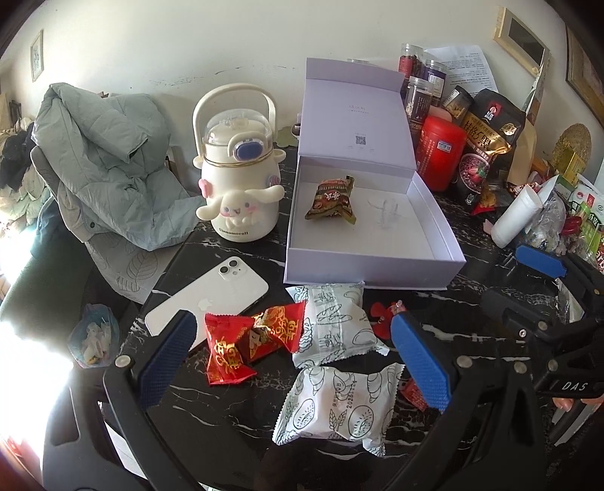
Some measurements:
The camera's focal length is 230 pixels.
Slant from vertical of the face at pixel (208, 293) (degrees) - 89°
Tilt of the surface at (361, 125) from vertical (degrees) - 59°
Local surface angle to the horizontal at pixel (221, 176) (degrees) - 71°
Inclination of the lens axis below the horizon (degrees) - 47°
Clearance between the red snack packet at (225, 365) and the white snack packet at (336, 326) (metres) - 0.035 m
